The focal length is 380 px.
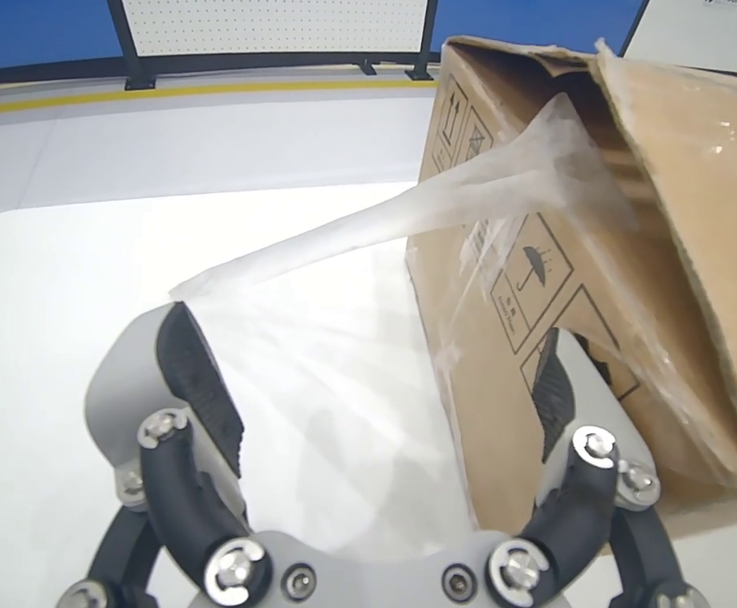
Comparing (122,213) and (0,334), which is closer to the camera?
(0,334)

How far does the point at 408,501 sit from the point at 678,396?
0.548 feet

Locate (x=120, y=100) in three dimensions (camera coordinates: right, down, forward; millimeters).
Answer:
(-1162, -951, 1779)

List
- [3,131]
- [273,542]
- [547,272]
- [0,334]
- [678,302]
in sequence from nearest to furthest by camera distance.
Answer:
[273,542] < [678,302] < [547,272] < [0,334] < [3,131]

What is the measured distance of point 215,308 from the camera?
28.8cm

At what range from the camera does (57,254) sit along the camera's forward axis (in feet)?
1.014

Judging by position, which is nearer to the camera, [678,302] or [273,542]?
[273,542]

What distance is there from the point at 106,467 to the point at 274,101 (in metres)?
2.038

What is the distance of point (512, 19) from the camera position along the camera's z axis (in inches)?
84.76

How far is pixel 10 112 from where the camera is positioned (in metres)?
1.652

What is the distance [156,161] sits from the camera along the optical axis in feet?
4.984

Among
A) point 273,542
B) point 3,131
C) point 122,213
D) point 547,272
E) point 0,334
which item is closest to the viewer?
point 273,542

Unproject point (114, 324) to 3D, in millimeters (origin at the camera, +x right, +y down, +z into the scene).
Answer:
(-182, 15, 272)

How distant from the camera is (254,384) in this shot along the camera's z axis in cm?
25.0

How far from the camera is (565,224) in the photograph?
0.111 m

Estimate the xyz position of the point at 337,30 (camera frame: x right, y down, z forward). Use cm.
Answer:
(-16.2, -141.9, 197.6)

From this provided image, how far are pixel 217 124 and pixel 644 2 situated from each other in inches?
107.62

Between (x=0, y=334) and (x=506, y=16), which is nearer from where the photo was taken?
(x=0, y=334)

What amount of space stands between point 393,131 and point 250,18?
89.3 cm

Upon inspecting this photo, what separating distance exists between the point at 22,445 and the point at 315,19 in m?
2.275

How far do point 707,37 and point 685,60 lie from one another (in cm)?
19.9

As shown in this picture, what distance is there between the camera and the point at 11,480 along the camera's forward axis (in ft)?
0.669

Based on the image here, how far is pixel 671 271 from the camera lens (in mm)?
96
